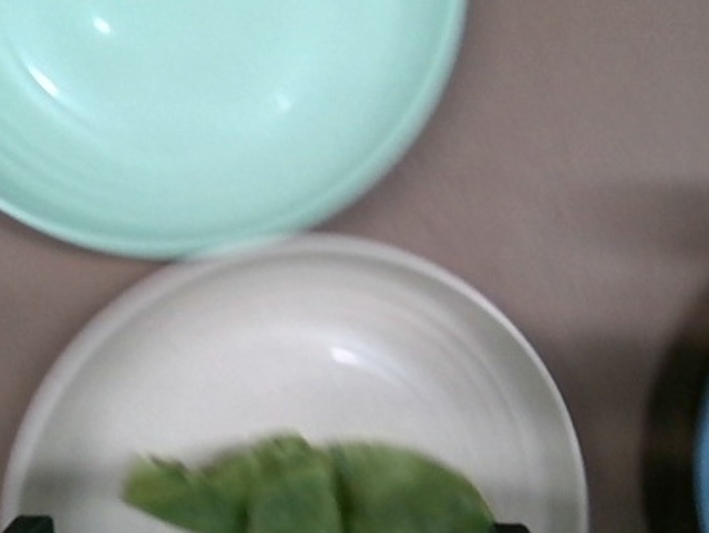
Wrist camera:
How far off is pixel column 137, row 530 from pixel column 613, row 55? Give it in cm. Digits only.
24.7
Where along the depth axis is pixel column 556, row 82, counting from the camera? Give it in cm. Digits only.
28.2
Find the distance between pixel column 114, row 54 and pixel column 556, row 82. Give it in cm. Digits only.
16.1
Would you say pixel column 114, row 54 is behind pixel column 613, row 55, depth-wise, from the camera's view? Yes or no?
No
Depth reading at pixel column 224, row 57? Give it in cm. Digits only.
25.2
Please tell me the depth of pixel column 359, row 410 as seen from the camera. Give it in cm. Digits only.
26.4
What's the range from the camera to pixel column 137, row 530? Give it in cm. Digits only.
25.0
